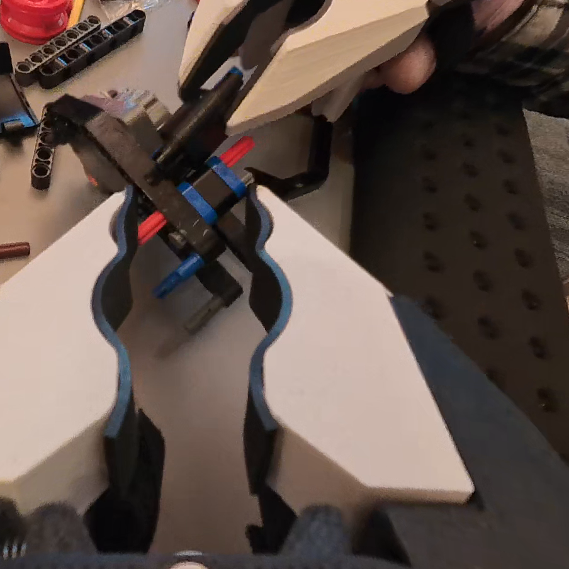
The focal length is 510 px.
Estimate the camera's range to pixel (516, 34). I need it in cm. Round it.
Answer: 26 cm
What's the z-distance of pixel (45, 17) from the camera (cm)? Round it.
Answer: 20 cm
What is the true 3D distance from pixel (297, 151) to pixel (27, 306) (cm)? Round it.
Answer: 19 cm
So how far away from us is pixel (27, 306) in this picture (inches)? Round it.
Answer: 3 in
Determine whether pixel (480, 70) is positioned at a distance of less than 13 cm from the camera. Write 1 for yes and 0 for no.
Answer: 0
